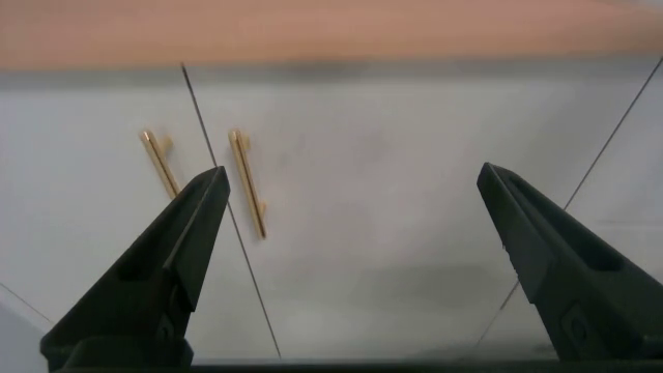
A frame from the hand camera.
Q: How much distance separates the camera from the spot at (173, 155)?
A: About 33.2 cm from the camera.
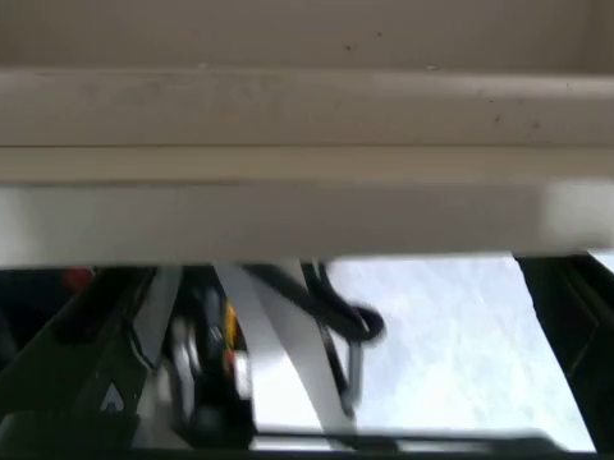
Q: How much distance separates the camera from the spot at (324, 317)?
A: About 47.2 cm from the camera.
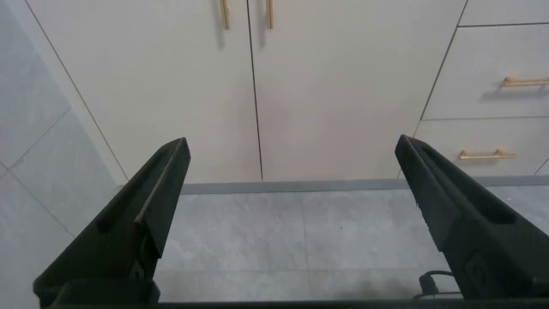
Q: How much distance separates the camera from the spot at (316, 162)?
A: About 81.7 cm from the camera.
